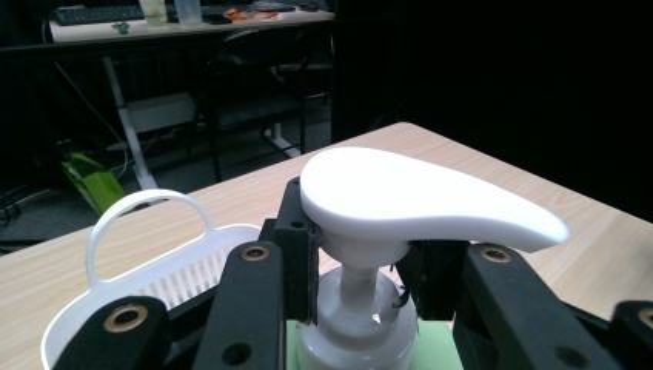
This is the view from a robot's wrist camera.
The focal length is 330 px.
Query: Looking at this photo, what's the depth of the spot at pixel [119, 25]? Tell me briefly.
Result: Roughly 1.10m from the viewpoint.
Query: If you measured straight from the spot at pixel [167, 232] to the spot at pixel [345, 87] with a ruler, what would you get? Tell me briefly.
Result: Estimated: 1.14m.
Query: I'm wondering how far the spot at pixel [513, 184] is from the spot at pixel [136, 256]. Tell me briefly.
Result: The distance is about 0.56m.
